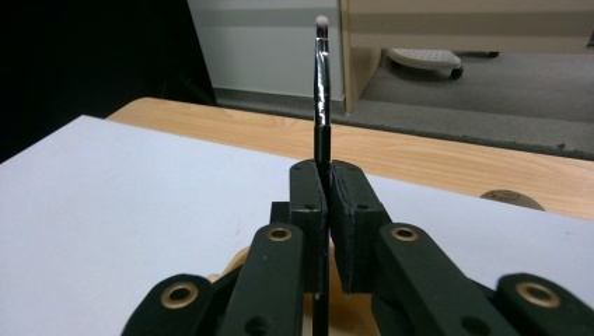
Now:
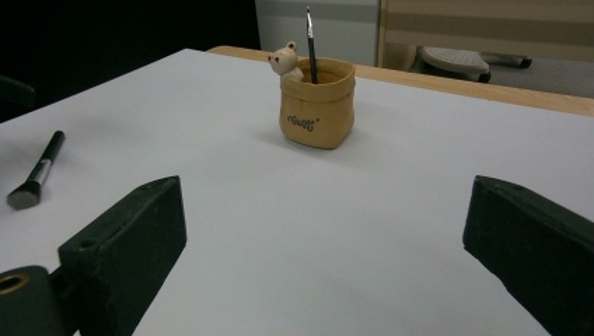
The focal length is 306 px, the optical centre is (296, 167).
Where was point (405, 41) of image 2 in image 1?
[373, 44]
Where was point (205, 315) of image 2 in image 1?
out of view
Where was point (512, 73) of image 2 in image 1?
[482, 64]
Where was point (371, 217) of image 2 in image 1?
out of view
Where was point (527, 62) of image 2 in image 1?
[494, 53]
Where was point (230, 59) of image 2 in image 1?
[145, 134]
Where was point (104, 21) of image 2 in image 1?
out of view
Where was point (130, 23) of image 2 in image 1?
[34, 54]
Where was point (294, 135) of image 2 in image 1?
out of view
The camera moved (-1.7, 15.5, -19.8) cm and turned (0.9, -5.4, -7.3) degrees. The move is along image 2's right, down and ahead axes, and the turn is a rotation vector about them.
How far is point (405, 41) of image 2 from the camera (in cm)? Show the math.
Match in image 1: (373, 44)
Lens distortion: small
With the camera's turn undone = (373, 44) rotated by (-0.9, 5.4, 7.3) degrees = (419, 59)
Shift in y = 59 - 41 = 18 px
Pixels from centre = 59 - 167 = -108 px
Depth = (focal length * move down - pixels from centre * move ahead) / shift = (306 * 15.5 - (-108) * (-19.8)) / 18 = (4743 - 2138.4) / 18 = 2604.6 / 18 = 144.7 cm
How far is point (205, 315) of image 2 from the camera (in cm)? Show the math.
Match in image 1: out of view, so can't triangulate
Estimated depth ~ 20.1 cm
